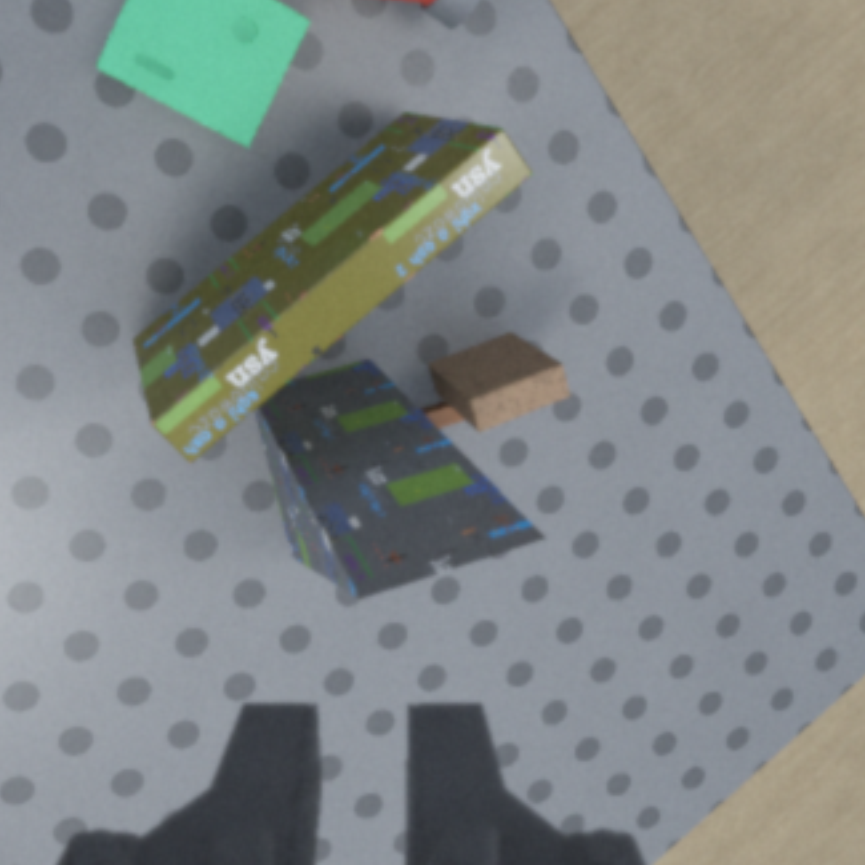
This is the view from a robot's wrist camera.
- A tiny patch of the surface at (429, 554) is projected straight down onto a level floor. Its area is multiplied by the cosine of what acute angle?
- roughly 90°
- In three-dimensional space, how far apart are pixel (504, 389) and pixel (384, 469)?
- roughly 9.0 centimetres
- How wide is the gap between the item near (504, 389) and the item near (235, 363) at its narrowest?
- roughly 7.4 centimetres
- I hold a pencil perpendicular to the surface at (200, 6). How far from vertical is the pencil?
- roughly 0°
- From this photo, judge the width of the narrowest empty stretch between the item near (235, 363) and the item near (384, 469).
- roughly 3.0 centimetres
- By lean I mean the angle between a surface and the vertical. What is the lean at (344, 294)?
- roughly 90°
